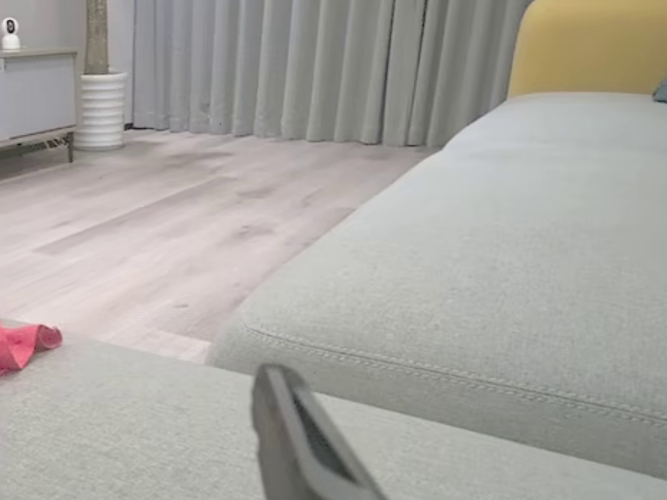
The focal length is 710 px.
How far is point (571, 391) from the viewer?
583mm

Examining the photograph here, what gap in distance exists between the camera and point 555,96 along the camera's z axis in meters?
2.533

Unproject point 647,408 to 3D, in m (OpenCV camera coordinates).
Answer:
(0.211, 0.113, 0.571)

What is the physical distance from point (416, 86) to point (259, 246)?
2.040 meters

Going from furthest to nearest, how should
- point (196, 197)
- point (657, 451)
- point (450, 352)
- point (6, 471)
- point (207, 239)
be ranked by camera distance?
1. point (196, 197)
2. point (207, 239)
3. point (450, 352)
4. point (657, 451)
5. point (6, 471)

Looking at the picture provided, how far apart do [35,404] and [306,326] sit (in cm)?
29.8

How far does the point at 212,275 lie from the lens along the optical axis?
180.5cm

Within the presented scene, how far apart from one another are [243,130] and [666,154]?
9.540 ft

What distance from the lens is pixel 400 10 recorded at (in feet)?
12.459

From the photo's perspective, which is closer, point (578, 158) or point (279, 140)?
point (578, 158)

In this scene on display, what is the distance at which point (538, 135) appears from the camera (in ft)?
5.523

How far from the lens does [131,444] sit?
13.99 inches

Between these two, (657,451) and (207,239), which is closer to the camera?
(657,451)

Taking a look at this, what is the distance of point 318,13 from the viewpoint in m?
3.901

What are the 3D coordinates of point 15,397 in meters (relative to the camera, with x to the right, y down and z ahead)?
(-0.186, 0.087, 0.392)

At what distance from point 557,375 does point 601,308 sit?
10.5 cm

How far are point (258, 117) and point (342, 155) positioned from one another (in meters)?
0.718

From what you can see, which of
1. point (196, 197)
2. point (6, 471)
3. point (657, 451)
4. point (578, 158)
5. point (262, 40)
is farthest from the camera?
point (262, 40)

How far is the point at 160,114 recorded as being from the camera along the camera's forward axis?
4260 mm

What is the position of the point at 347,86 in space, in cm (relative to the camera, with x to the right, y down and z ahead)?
(4.6, -82.7, 394.1)

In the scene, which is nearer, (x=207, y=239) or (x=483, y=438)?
(x=483, y=438)

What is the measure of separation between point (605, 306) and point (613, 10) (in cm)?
226.8

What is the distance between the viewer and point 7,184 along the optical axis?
2710mm
